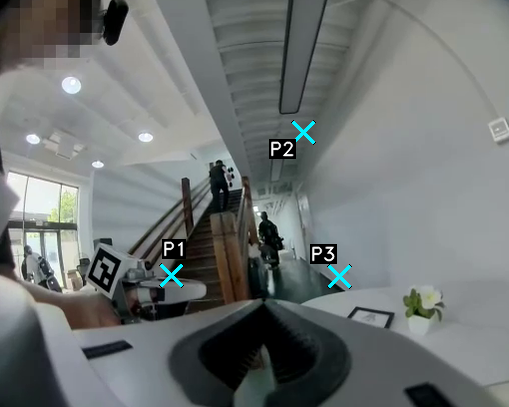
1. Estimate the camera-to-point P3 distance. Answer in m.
1.86 meters.
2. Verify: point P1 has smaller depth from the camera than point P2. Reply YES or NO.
YES.
